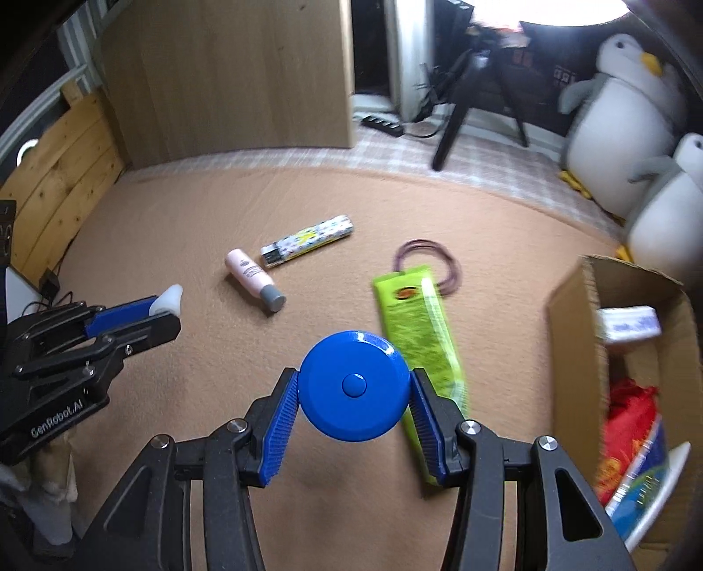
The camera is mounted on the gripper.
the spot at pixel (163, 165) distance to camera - 39.9 cm
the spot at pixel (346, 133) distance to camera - 29.6 cm
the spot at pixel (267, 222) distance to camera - 26.0 cm
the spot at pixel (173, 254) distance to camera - 26.1 cm
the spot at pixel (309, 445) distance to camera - 16.2 cm
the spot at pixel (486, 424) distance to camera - 15.4 cm
